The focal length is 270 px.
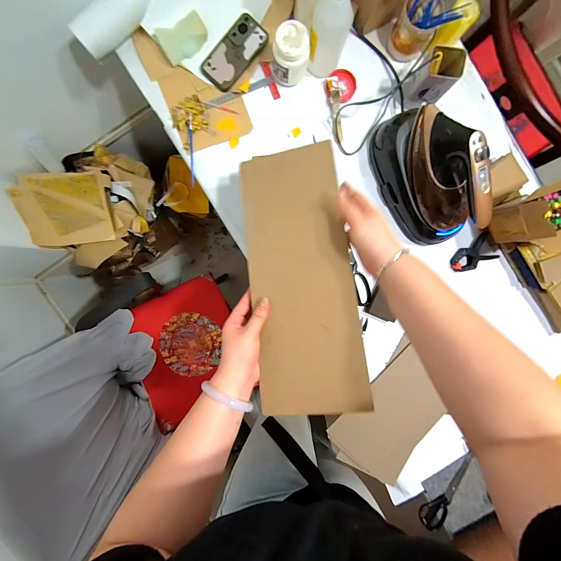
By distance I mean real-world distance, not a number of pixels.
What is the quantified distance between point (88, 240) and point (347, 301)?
2.927 feet

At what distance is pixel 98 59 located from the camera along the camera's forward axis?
0.576 m

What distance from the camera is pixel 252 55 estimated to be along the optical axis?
23.88 inches

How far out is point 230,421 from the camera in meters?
0.383

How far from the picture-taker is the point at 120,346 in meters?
0.900

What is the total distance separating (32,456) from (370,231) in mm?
890

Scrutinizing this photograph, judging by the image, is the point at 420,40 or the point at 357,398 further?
the point at 420,40

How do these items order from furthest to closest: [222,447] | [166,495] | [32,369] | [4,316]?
[4,316] > [32,369] > [222,447] > [166,495]

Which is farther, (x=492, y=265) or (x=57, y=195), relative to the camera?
(x=57, y=195)

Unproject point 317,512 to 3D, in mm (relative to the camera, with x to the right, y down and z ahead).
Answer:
(35, 220, 251)

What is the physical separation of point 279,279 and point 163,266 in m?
1.063

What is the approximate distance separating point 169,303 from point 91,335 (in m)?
0.239

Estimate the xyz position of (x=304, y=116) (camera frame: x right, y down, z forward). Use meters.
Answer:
(0.057, -0.389, 0.629)

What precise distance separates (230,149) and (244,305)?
15.64 inches

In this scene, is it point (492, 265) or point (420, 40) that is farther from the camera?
point (492, 265)

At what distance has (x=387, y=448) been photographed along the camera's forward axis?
653mm

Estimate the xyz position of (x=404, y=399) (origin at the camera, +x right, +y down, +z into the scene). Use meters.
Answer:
(0.299, 0.287, 0.643)

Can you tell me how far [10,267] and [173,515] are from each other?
97.8 centimetres

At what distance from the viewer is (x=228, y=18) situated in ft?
1.938

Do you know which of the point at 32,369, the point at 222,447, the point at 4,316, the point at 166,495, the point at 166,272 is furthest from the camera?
the point at 166,272

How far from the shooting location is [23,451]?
61.2 cm

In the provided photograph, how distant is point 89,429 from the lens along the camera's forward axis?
717 millimetres

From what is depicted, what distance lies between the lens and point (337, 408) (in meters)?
0.393
